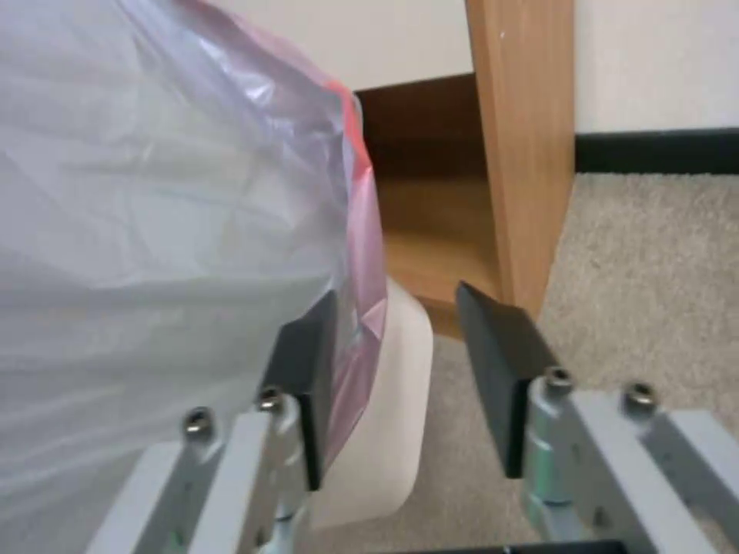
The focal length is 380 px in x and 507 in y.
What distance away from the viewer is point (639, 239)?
1.708 ft

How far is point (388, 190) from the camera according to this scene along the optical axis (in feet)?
2.19

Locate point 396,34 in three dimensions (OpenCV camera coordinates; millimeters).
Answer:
(23, -160, 328)

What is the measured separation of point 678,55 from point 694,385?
13.68 inches

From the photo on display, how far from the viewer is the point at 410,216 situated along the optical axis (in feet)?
1.98

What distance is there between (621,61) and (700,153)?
16.1 centimetres

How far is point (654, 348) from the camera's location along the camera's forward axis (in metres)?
0.43

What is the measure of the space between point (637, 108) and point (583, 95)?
76 mm

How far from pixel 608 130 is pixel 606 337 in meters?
0.30

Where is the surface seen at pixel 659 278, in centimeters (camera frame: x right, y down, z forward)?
(37.1, 0.1, 47.6)

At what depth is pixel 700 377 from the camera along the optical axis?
0.40 m

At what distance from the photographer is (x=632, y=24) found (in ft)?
1.70

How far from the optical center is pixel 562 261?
54.2 cm

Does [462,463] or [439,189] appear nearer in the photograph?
[462,463]

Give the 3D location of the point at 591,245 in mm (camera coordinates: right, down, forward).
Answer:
(321, -34, 540)

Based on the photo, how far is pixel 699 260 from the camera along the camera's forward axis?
1.549 ft

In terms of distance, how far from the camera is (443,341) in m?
0.53

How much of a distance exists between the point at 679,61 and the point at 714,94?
0.06m

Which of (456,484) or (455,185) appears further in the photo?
(455,185)

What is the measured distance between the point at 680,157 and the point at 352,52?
0.55m
